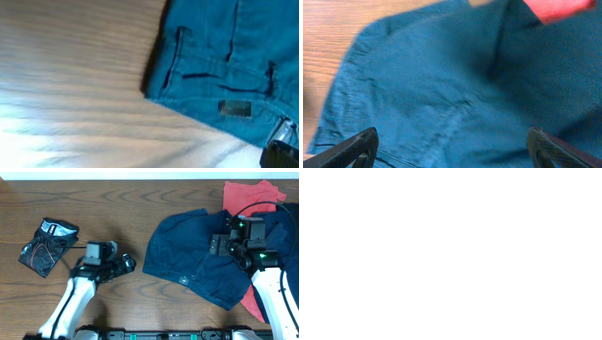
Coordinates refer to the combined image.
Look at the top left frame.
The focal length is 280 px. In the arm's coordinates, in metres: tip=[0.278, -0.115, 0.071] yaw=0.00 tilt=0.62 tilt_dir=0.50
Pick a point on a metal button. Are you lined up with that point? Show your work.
Metal button: at (284, 131)
Where the gripper would land, going straight down: (52, 94)
Gap right in the picture ~ 0.225 m
Gap up in the picture ~ -0.069 m
Picture right, in the arm's axes = (cos(yaw), sin(yaw)) = (cos(0.00), sin(0.00)) = (1.000, 0.000)
Picture up, in the arm's axes = (-sin(yaw), cos(yaw)) = (0.000, 1.000)
Move = gap right * picture right + gap up * picture up = 0.225 * (1.000, 0.000) + (-0.069) * (0.000, 1.000) = (0.225, -0.069) m
Target = tip + move = (0.278, -0.115) + (0.225, -0.069) = (0.503, -0.184) m
Length of the move = sqrt(0.225**2 + (-0.069)**2) = 0.235 m
Lined up (within 0.02 m)? 0.235 >= 0.02, so no
